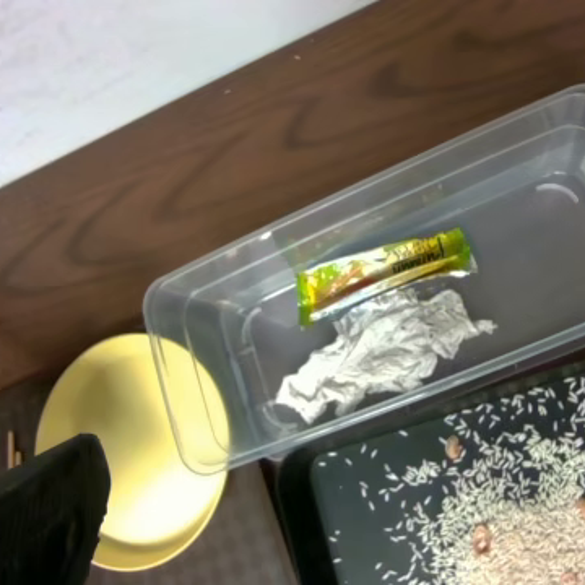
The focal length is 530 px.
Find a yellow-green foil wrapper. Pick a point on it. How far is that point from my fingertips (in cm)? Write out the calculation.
Where the fingertips would meet: pixel (359, 483), depth: about 9.5 cm
Yellow-green foil wrapper: pixel (350, 278), depth: about 39.4 cm
Ahead = object depth - fingertip depth = 39.4 - 9.5 = 29.9 cm
Right of the fingertips: about -0.8 cm
Down from the fingertips: about -4.3 cm
Distance = sqrt(ahead^2 + right^2 + down^2) = sqrt(29.9^2 + (-0.8)^2 + (-4.3)^2) = 30.2 cm
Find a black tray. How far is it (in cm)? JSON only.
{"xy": [298, 494], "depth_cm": 40.1}
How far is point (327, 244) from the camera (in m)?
0.406
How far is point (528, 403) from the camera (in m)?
0.370
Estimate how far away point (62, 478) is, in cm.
8.1
